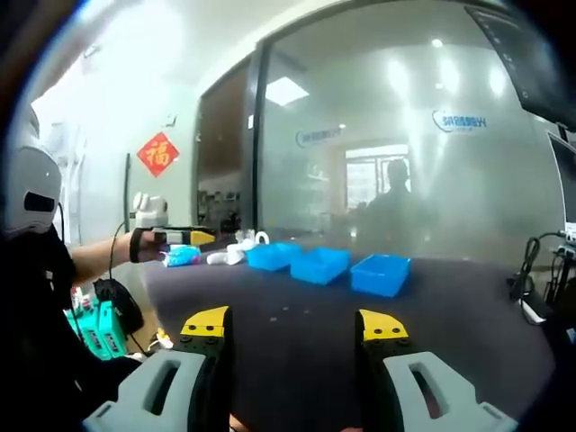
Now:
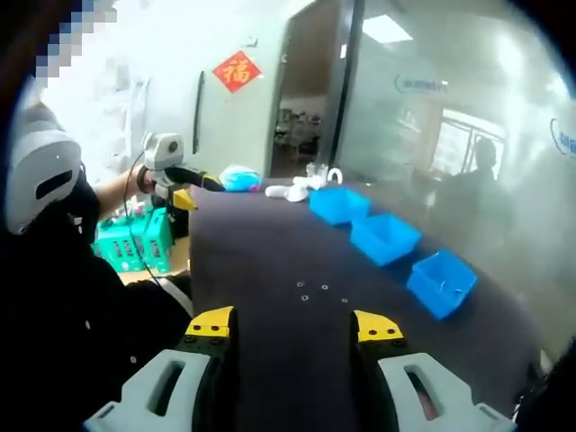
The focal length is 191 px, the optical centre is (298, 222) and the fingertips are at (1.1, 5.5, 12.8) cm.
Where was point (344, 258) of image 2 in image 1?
[292, 289]
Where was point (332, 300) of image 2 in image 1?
[296, 314]
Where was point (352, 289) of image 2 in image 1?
[308, 302]
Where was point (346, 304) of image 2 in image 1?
[308, 314]
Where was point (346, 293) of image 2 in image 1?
[306, 306]
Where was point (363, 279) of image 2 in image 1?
[314, 295]
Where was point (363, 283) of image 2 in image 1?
[315, 297]
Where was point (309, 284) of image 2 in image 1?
[271, 311]
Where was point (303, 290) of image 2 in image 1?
[269, 315]
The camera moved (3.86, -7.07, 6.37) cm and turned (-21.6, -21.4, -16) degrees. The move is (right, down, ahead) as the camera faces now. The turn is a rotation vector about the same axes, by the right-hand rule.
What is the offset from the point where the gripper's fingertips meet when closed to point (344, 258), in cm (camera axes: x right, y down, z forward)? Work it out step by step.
Match in image 1: (292, 289)
Lens distortion: small
Corrected for the turn = (292, 289) rotated by (21.6, 21.4, 16) degrees = (356, 222)
Shift in y = 222 - 258 = -36 px
Pixels from centre = 222 - 222 = 0 px
Depth = (focal length · move down - pixels from centre · move ahead) / shift = (191 · (-7.07) - 0 · 6.37) / (-36) = (-1350.37 - 0) / (-36) = -1350.37 / (-36) = 37.5 cm
Right of the camera ≈ 9.4 cm
Down from the camera ≈ 7.4 cm
From the fingertips = (right, down, depth) - fingertips = (9.4, 7.4, 37.5) - (1.1, 5.5, 12.8) = (8.3, 1.9, 24.7) cm
Is that point where the fingertips would close? no
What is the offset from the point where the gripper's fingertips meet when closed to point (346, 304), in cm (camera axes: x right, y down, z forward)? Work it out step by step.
Match in image 1: (308, 314)
Lens distortion: small
Corrected for the turn = (308, 314) rotated by (21.6, 21.4, 16) degrees = (363, 248)
Shift in y = 248 - 304 = -56 px
Pixels from centre = 248 - 222 = 26 px
Depth = (focal length · move down - pixels from centre · move ahead) / shift = (191 · (-7.07) - 26 · 6.37) / (-56) = (-1350.37 - 165.62) / (-56) = -1515.99 / (-56) = 27.1 cm
Right of the camera ≈ 7.5 cm
Down from the camera ≈ 12.8 cm
From the fingertips = (right, down, depth) - fingertips = (7.5, 12.8, 27.1) - (1.1, 5.5, 12.8) = (6.4, 7.3, 14.3) cm
Is that point where the fingertips would close? no
